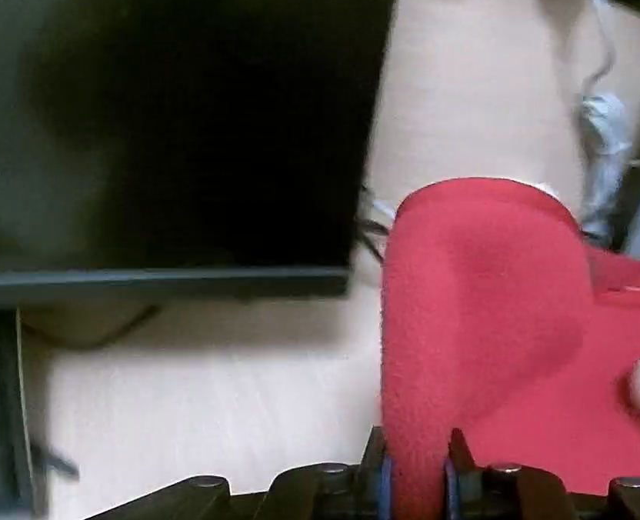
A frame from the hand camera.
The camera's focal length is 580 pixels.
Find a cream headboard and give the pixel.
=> Not in this picture
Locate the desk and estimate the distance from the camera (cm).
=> (227, 379), 37 cm
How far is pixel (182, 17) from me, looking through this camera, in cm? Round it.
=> 23 cm
